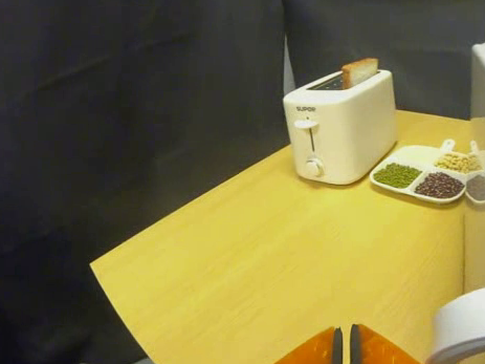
Q1. is pixel 101,81 more distant from the lens than the wooden table located at 277,256
[a] No
[b] Yes
A1. b

Q2. How much farther from the viewer is pixel 113,224 than the white toaster located at 339,125?
[a] 0.178 m
[b] 1.869 m
[c] 0.853 m
[d] 0.389 m
A2. d

Q3. What's farther from the viewpoint: pixel 360,205 or pixel 244,8?
[a] pixel 244,8
[b] pixel 360,205
A3. a

Q4. Straight-line distance, the white toaster located at 339,125 to the wooden table located at 277,256?
[a] 0.647 m
[b] 0.384 m
[c] 0.227 m
A4. c

